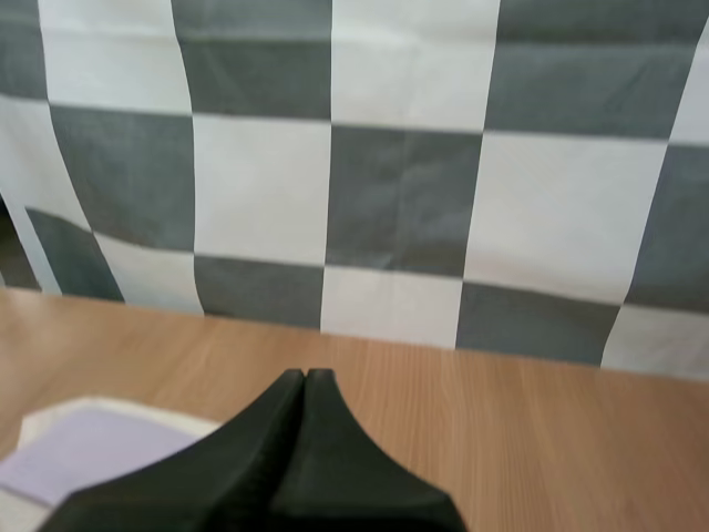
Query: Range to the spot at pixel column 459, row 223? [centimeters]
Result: about 45.0 centimeters
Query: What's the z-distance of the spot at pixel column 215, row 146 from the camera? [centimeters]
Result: about 47.2 centimeters
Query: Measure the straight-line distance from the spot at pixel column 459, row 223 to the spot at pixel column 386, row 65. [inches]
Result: about 6.8 inches
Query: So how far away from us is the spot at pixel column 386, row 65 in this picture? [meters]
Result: about 0.417 meters
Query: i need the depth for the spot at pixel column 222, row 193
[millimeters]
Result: about 488 millimeters
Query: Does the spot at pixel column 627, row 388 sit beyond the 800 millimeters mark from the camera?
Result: no
